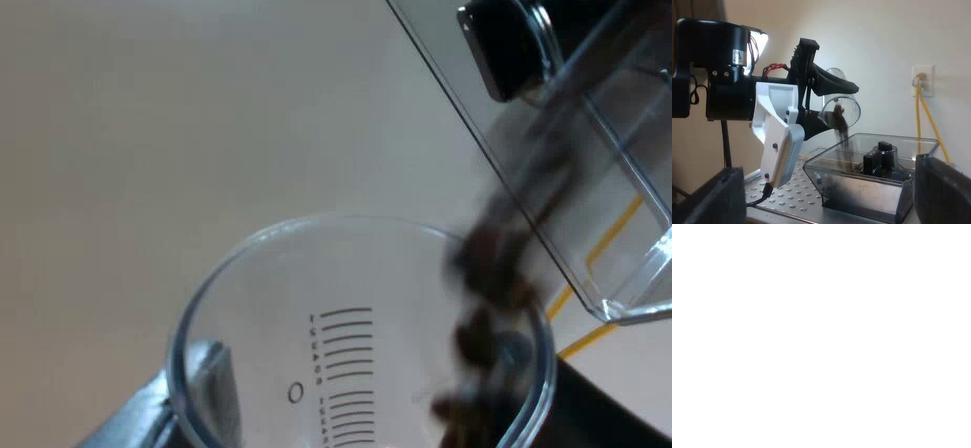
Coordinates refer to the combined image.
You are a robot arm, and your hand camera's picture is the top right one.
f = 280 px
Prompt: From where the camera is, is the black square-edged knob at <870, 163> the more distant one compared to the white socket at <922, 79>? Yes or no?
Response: no

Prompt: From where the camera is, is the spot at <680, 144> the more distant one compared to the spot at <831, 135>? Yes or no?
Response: yes

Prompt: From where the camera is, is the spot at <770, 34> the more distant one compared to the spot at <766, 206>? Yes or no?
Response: yes

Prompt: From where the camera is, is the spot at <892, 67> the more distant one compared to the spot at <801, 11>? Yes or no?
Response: no

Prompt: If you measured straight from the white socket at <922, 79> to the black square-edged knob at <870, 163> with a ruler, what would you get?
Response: 2.8ft

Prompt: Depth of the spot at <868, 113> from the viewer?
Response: 4.2ft

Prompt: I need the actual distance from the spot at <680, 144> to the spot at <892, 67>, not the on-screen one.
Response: 5.4ft

